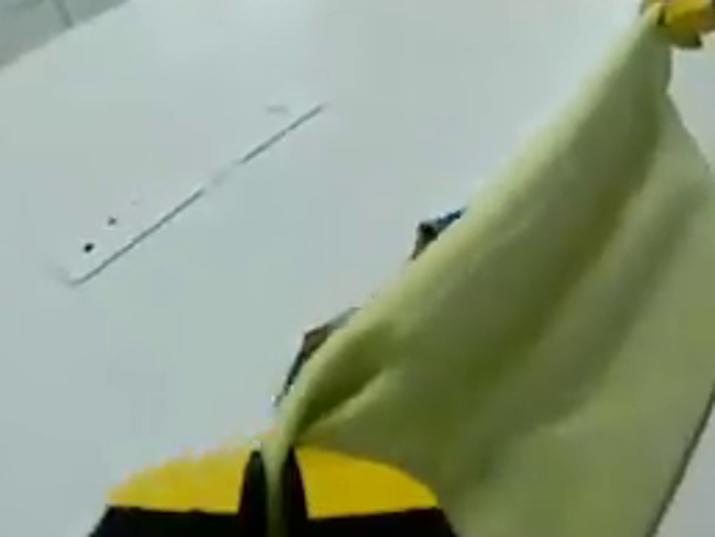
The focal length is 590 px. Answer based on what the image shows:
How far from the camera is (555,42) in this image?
0.613 metres

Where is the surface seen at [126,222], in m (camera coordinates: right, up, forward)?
(-0.192, 0.037, 0.461)

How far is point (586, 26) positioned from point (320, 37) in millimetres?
337

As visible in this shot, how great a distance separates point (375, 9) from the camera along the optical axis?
2.430 ft

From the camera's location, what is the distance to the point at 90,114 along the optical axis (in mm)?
621

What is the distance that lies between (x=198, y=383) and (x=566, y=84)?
44.8cm

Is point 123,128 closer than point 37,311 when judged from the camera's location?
No

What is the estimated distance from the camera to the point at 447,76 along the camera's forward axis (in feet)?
1.908

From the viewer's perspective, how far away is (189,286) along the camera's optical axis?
402mm

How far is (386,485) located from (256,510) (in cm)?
2.3

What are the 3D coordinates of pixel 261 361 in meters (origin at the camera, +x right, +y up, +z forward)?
(-0.057, -0.057, 0.350)

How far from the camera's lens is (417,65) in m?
0.607

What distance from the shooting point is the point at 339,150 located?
503mm

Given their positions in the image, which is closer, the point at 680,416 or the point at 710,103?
the point at 680,416

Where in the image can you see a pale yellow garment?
[558, 344]

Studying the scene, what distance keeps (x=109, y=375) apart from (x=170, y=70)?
1.529 feet

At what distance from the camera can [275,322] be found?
0.372 meters

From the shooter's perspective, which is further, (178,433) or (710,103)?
(710,103)
